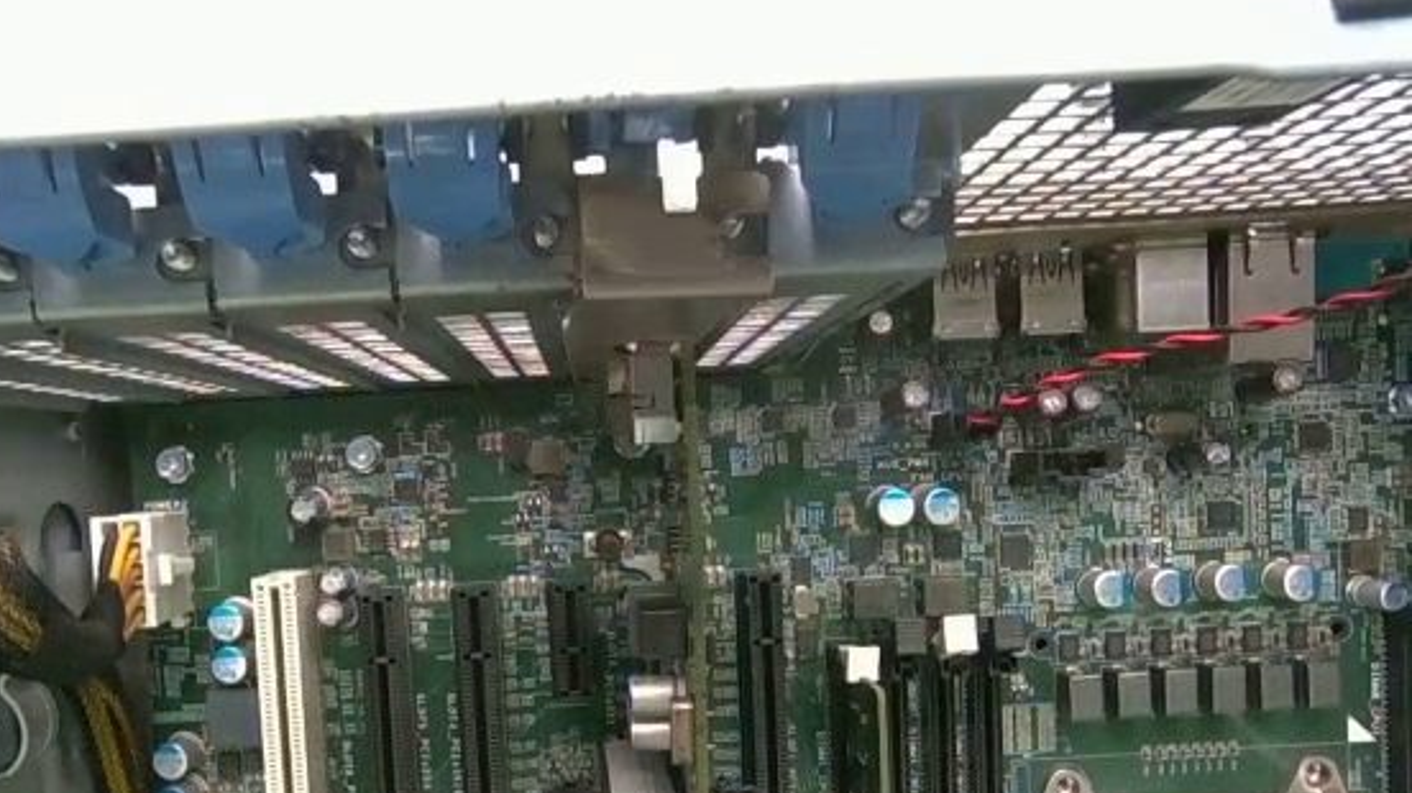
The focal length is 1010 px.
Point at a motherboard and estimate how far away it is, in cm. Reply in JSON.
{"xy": [1044, 651], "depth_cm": 22.1}
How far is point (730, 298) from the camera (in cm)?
11.8
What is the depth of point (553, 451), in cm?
21.9
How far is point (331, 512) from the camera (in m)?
0.220
